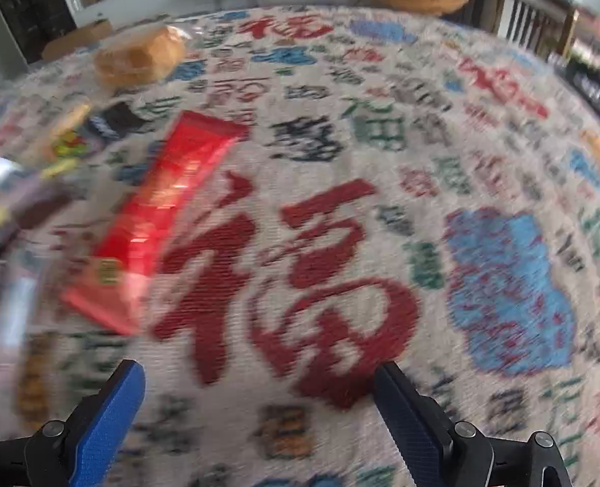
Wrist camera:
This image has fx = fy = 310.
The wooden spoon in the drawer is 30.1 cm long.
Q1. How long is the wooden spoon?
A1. The wooden spoon is 30.1 cm long.

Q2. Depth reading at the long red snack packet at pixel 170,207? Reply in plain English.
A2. Estimated at 0.170 m.

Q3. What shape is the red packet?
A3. The red packet is a long, narrow rectangle.

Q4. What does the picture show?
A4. A gripper is held over a table with a cloth covered in Chinese characters, with a red packet and other packaged items on it.

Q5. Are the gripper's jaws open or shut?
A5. Open

